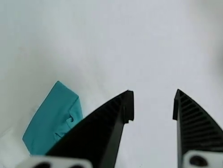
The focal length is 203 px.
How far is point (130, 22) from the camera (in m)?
0.296
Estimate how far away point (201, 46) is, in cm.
28.0
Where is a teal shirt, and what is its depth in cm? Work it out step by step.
Pixel: (51, 117)
Opposite edges: (31, 154), (74, 93)
Size in the image = √((74 - 31)² + (154 - 93)²) = 75 px
Real size ≈ 11.9 cm
Depth = focal length × real size / size in the image = 203 × 11.9 / 75 = 32.2 cm
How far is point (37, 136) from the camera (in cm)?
31.8
